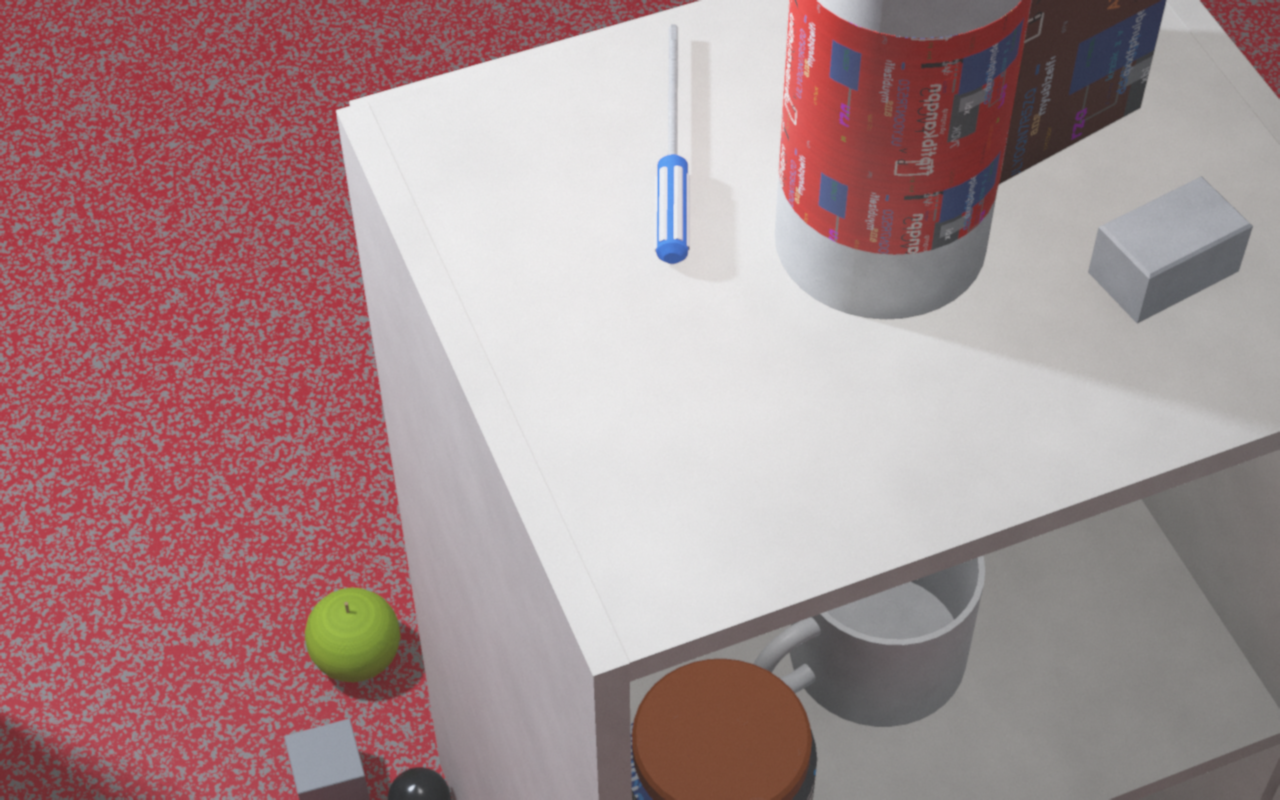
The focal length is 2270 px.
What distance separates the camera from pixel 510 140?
3.194 ft

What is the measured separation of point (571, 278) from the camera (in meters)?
0.926

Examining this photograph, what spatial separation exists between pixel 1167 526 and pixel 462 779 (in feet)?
1.467

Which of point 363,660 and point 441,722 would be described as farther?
point 363,660

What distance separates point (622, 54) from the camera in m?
1.005

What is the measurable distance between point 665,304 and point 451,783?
596 mm

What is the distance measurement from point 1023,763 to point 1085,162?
12.57 inches

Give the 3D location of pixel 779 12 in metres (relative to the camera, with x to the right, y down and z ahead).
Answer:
(0.063, -0.175, 1.020)

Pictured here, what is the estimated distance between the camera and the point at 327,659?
4.792 feet

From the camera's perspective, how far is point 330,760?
55.68 inches

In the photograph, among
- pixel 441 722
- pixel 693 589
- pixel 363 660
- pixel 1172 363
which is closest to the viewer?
pixel 693 589

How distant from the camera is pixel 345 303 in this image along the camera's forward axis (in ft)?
5.555

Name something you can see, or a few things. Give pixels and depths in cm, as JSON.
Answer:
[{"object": "block", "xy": [1169, 249], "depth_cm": 89.4}, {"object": "cube", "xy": [327, 763], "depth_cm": 141.3}]

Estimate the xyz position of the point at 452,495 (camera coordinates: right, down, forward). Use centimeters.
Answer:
(-8.4, 4.3, 101.4)

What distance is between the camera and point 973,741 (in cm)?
112.4

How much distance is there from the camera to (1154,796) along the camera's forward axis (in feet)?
4.335

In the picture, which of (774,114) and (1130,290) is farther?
(774,114)

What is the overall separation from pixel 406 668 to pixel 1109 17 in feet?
2.489
